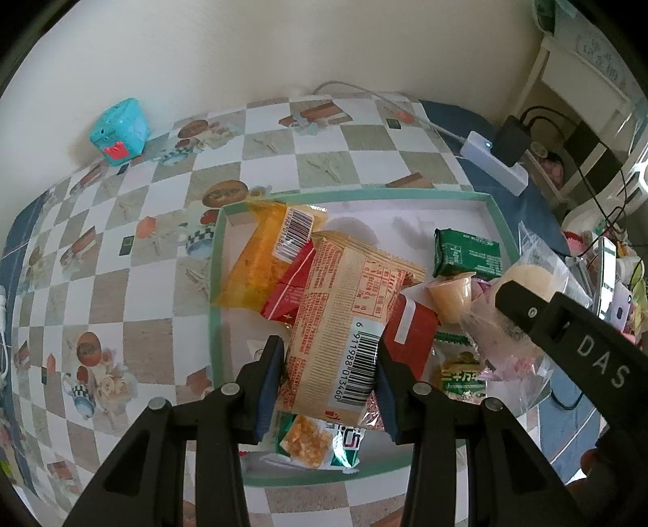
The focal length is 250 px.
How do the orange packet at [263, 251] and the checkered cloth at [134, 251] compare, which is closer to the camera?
The orange packet

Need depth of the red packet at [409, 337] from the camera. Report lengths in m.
~0.170m

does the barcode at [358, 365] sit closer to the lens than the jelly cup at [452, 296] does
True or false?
True

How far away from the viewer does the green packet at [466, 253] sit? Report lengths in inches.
~7.9in

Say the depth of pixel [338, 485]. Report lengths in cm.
~15.1cm

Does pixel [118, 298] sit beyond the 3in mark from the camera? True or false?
True

